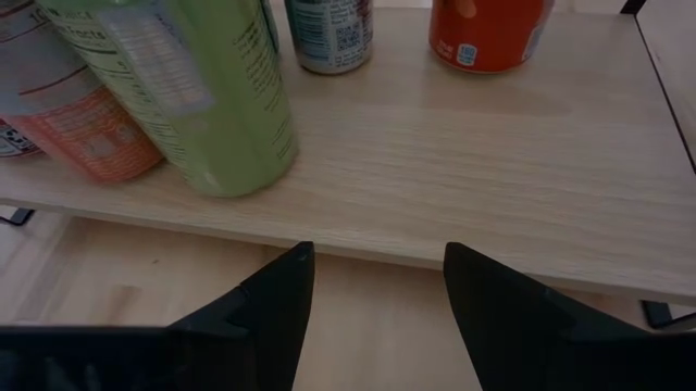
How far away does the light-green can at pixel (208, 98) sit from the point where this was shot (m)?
Looks like 0.131 m.

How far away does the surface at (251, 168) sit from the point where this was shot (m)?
Looks like 0.171 m.

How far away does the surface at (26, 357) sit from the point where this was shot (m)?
Looks like 0.035 m.

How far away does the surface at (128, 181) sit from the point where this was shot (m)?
Looks like 0.191 m.

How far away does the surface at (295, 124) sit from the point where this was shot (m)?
Looks like 0.210 m.

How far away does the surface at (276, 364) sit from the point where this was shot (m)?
Looks like 0.070 m.

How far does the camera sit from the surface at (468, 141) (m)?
Roughly 0.194 m.

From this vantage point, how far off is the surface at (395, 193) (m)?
Roughly 0.177 m from the viewpoint.

